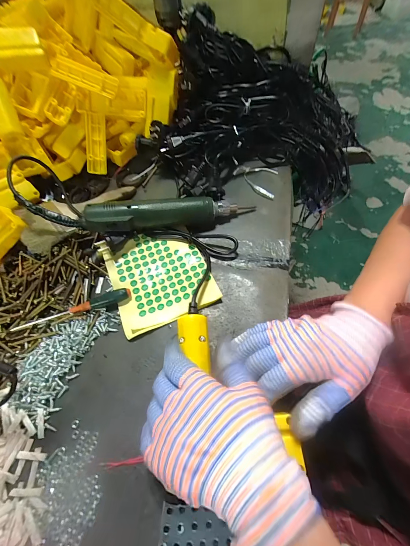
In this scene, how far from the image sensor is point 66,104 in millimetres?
432

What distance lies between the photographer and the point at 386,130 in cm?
169.9

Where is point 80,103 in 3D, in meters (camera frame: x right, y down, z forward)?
(-0.218, -0.298, 0.420)

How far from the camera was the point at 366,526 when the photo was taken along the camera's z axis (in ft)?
0.820

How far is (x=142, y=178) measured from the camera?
1.448 ft

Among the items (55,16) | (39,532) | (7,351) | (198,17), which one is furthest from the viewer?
(55,16)

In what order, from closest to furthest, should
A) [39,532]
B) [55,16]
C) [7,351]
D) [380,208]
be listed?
[39,532]
[7,351]
[55,16]
[380,208]

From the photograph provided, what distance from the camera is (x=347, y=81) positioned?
2.101 meters

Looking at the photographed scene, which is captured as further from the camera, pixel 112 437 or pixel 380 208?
pixel 380 208

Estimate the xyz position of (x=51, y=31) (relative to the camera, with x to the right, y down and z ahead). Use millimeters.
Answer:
(-276, -434, 429)

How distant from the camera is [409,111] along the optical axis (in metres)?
1.799

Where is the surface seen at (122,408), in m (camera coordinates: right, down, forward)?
(-0.089, 0.147, 0.260)

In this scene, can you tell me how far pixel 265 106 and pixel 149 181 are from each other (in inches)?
9.52

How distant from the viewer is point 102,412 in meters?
0.258

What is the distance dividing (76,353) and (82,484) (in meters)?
0.127

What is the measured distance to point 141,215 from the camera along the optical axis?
13.68 inches

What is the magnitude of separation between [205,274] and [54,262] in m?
0.215

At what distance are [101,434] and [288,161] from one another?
19.23 inches

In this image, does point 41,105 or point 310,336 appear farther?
point 41,105

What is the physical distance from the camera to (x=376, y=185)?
1.459m

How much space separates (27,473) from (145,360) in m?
0.148

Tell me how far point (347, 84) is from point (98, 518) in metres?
2.967

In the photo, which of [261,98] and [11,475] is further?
[261,98]
